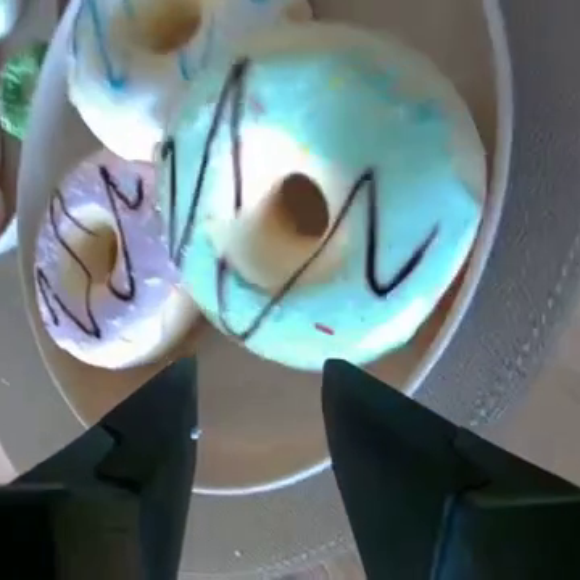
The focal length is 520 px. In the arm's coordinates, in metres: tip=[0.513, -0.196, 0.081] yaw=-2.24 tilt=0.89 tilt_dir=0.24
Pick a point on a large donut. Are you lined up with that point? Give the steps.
Large donut: at (316, 210)
Spot straight below the gripper: (411, 381)
Gap right in the image ≈ 0.000 m
Gap up in the image ≈ 0.042 m
Image right, in the arm's axes = (cos(yaw), sin(yaw)) = (cos(-2.24), sin(-2.24)) = (-0.620, -0.784)
Image up, in the arm's axes = (-sin(yaw), cos(yaw)) = (0.784, -0.620)
Move = gap right * image right + gap up * image up = 0.000 * (-0.620, -0.784) + 0.042 * (0.784, -0.620) = (0.033, -0.026) m
Goal = tip + move = (0.513, -0.196) + (0.033, -0.026) = (0.546, -0.222) m
Length of the move = sqrt(0.033^2 + (-0.026)^2) = 0.042 m
Lined up (within 0.02 m)? 0.042 >= 0.02, so no
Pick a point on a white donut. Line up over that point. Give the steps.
White donut: at (134, 39)
Spot straight below the gripper: (411, 381)
Gap right in the image ≈ -0.056 m
Gap up in the image ≈ 0.108 m
Image right, in the arm's axes = (cos(yaw), sin(yaw)) = (cos(-2.24), sin(-2.24)) = (-0.620, -0.784)
Image up, in the arm's axes = (-sin(yaw), cos(yaw)) = (0.784, -0.620)
Move = gap right * image right + gap up * image up = -0.056 * (-0.620, -0.784) + 0.108 * (0.784, -0.620) = (0.119, -0.023) m
Goal = tip + move = (0.513, -0.196) + (0.119, -0.023) = (0.632, -0.219) m
Length of the move = sqrt(0.119^2 + (-0.023)^2) = 0.121 m
Lined up before moving (within 0.02 m)? 0.121 >= 0.02, so no
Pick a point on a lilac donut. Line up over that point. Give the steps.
Lilac donut: at (99, 265)
Spot straight below the gripper: (411, 381)
Gap right in the image ≈ -0.096 m
Gap up in the image ≈ 0.043 m
Image right, in the arm's axes = (cos(yaw), sin(yaw)) = (cos(-2.24), sin(-2.24)) = (-0.620, -0.784)
Image up, in the arm's axes = (-sin(yaw), cos(yaw)) = (0.784, -0.620)
Move = gap right * image right + gap up * image up = -0.096 * (-0.620, -0.784) + 0.043 * (0.784, -0.620) = (0.093, 0.049) m
Goal = tip + move = (0.513, -0.196) + (0.093, 0.049) = (0.606, -0.147) m
Length of the move = sqrt(0.093^2 + 0.049^2) = 0.105 m
Lined up before moving (within 0.02 m)? 0.105 >= 0.02, so no
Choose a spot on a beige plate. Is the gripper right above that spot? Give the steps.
Beige plate: at (260, 422)
Spot straight below the gripper: (411, 381)
Gap right in the image ≈ -0.053 m
Gap up in the image ≈ -0.015 m
Image right, in the arm's axes = (cos(yaw), sin(yaw)) = (cos(-2.24), sin(-2.24)) = (-0.620, -0.784)
Image up, in the arm's axes = (-sin(yaw), cos(yaw)) = (0.784, -0.620)
Move = gap right * image right + gap up * image up = -0.053 * (-0.620, -0.784) + (-0.015) * (0.784, -0.620) = (0.021, 0.051) m
Goal = tip + move = (0.513, -0.196) + (0.021, 0.051) = (0.534, -0.145) m
Length of the move = sqrt(0.021^2 + 0.051^2) = 0.055 m
Lined up (within 0.02 m)? 0.055 >= 0.02, so no
